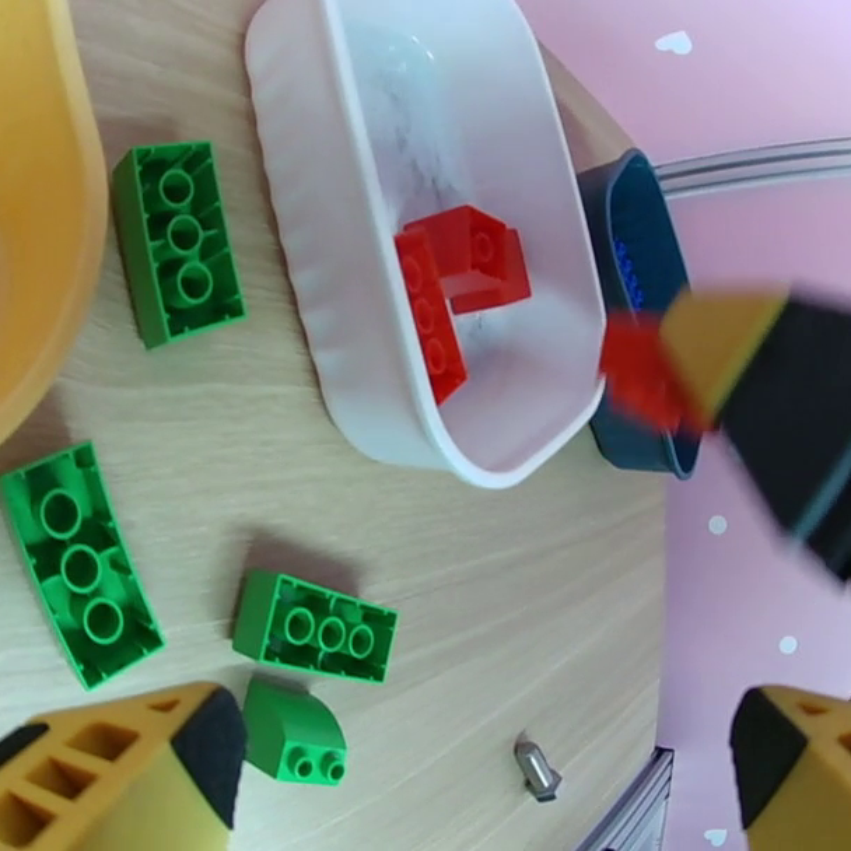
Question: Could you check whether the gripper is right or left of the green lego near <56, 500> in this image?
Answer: Right.

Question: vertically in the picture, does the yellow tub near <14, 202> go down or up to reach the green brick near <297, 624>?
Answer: Down.

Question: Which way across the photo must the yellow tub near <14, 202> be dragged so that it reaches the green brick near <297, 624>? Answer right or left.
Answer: Right.

